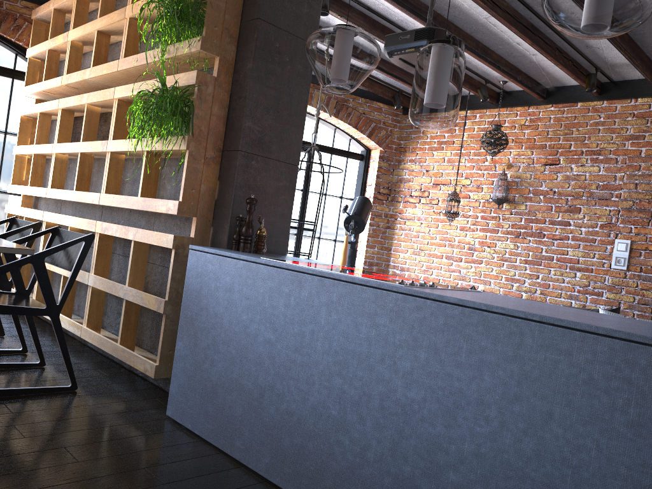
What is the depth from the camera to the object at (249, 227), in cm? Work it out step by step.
Edge pixels: (251, 195), (245, 252)
Actual size parallel to the image plane: about 27.9 cm
Apparent size = sqrt((251 - 245)^2 + (252 - 195)^2) = 57 px
Focal length: about 560 px
Depth = focal length * actual size / apparent size = 560 * 27.9 / 57 = 274.1 cm
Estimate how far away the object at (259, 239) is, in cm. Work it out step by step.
Edge pixels: (260, 227), (260, 254)
Actual size parallel to the image plane: about 13.7 cm
Apparent size = 254 - 227 = 27 px
Depth = focal length * actual size / apparent size = 560 * 13.7 / 27 = 284.1 cm
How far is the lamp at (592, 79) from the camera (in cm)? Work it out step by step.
Edge pixels: (596, 69), (595, 92)
Actual size parallel to the image plane: about 19.1 cm
Apparent size = sqrt((596 - 595)^2 + (92 - 69)^2) = 23 px
Depth = focal length * actual size / apparent size = 560 * 19.1 / 23 = 465.0 cm
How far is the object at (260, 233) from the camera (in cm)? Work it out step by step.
Edge pixels: (260, 215), (260, 253)
Actual size parallel to the image plane: about 19.1 cm
Apparent size = 253 - 215 = 38 px
Depth = focal length * actual size / apparent size = 560 * 19.1 / 38 = 281.5 cm
